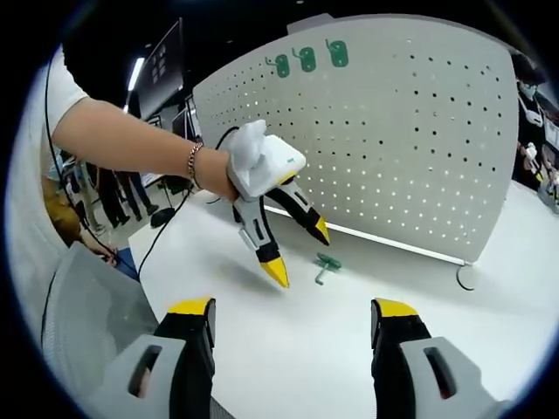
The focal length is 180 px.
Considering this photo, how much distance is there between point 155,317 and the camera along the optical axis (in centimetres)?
21.8

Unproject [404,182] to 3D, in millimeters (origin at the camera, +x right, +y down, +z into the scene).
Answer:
(169, -47, 234)

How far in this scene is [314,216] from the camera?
0.919ft

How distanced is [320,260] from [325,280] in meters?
0.04

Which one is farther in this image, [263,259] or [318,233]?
[318,233]

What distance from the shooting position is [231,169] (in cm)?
20.3

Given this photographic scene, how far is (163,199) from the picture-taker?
2.82 metres

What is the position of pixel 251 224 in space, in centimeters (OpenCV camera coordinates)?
(-4.8, 1.2, 22.2)

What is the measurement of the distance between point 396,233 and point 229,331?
0.31 meters

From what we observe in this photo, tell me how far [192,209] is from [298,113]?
44.9 centimetres

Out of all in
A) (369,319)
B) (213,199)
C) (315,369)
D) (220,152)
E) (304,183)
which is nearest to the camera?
(315,369)

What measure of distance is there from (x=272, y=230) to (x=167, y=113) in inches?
180.69

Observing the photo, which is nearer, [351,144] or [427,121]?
[427,121]

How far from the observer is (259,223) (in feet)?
0.75

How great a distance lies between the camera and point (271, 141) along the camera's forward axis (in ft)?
0.61

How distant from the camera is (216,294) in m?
0.26

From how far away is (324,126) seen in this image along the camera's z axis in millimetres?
266

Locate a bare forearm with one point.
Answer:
[131,144]
